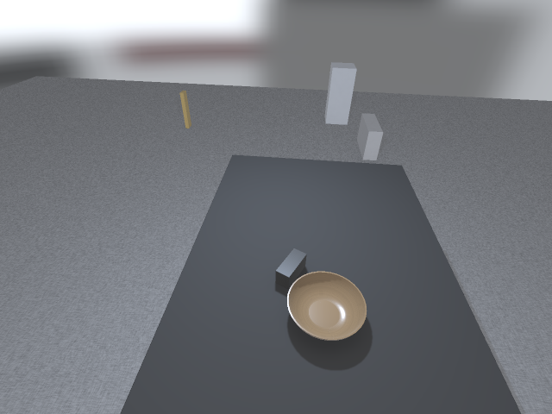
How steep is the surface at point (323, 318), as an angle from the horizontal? Approximately 0 deg.
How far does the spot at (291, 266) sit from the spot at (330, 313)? Approximately 14 cm.
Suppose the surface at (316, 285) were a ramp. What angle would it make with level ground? Approximately 44 deg.
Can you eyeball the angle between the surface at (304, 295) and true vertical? Approximately 52 deg.
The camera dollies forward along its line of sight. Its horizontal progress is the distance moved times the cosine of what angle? Approximately 38 deg.
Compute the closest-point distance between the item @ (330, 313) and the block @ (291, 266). Approximately 2 cm.
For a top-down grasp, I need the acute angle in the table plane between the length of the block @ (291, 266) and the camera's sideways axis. Approximately 58 deg.
